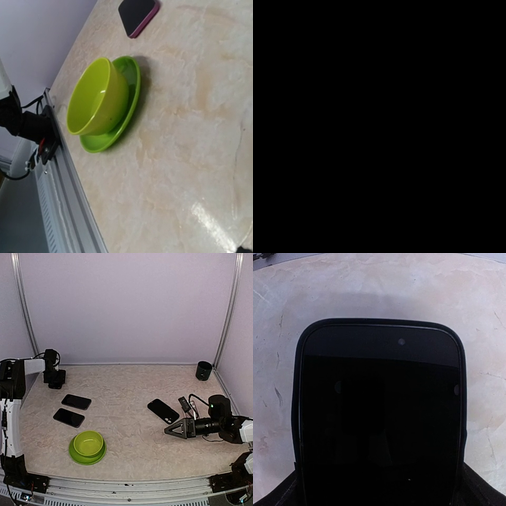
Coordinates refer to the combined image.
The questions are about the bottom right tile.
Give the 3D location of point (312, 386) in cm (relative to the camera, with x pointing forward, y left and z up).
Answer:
(8.9, 3.3, -0.3)

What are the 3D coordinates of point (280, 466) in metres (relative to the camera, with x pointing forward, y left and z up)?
(0.106, 0.068, -0.059)

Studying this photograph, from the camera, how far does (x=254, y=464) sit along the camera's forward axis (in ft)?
0.353

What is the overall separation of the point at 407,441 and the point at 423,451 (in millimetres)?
10

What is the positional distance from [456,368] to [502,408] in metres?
0.044

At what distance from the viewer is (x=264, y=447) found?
10.9cm

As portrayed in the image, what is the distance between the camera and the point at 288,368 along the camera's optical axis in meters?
0.114

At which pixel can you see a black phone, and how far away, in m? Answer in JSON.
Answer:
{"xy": [379, 410], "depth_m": 0.089}

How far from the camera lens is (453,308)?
0.109 meters

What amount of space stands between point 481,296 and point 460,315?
0.085 ft

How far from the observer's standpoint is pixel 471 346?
0.345ft

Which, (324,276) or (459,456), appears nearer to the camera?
(459,456)

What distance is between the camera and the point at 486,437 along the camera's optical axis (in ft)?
0.317

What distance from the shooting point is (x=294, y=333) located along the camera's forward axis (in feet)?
0.385

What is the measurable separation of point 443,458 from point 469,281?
11.8cm

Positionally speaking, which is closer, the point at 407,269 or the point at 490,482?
the point at 490,482

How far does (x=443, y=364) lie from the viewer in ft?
0.301
